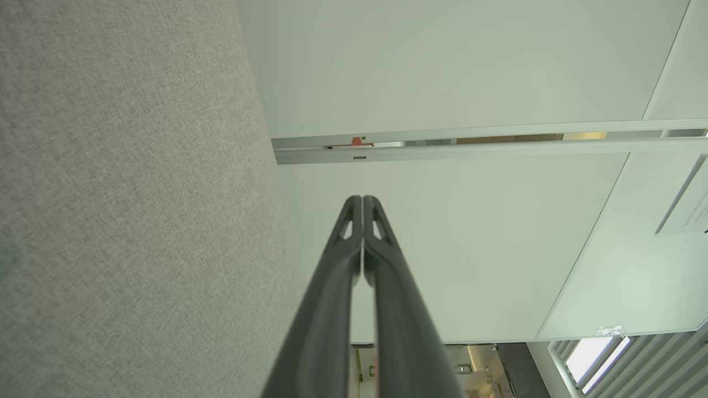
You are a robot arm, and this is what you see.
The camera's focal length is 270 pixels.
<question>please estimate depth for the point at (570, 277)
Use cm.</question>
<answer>about 101.7 cm</answer>
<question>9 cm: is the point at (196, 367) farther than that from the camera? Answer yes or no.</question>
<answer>yes</answer>
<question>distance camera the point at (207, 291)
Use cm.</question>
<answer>about 23.9 cm</answer>
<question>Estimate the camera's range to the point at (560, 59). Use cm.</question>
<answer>about 60.7 cm</answer>
